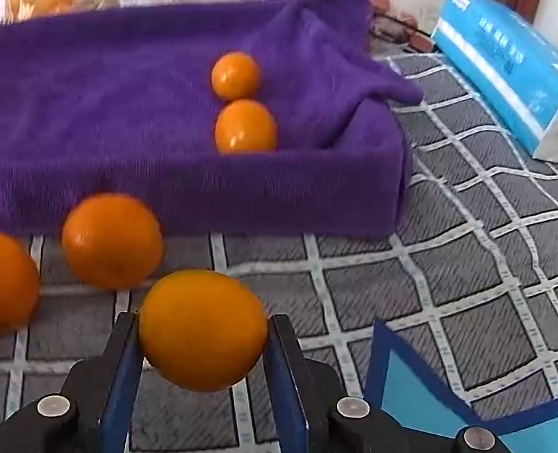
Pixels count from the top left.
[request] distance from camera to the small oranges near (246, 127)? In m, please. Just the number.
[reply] 0.205
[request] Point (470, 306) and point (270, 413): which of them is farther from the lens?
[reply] point (470, 306)
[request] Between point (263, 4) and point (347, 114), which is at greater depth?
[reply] point (263, 4)
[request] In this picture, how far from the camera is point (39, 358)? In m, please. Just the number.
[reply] 0.140
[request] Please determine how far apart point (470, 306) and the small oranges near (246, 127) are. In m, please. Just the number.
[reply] 0.134
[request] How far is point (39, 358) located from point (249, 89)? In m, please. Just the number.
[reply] 0.188
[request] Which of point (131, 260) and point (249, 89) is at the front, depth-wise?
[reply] point (131, 260)
